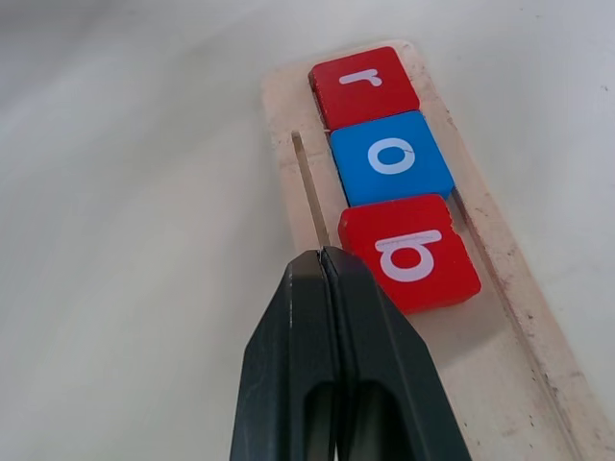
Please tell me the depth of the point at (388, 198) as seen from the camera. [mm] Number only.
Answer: 111
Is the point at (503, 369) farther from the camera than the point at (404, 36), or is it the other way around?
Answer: point at (404, 36)
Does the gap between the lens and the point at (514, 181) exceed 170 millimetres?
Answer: Nope
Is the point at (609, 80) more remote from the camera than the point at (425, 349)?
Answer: Yep
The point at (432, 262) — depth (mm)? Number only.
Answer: 98
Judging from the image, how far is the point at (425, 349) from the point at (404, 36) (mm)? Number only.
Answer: 128
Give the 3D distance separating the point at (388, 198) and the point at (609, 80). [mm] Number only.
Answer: 90
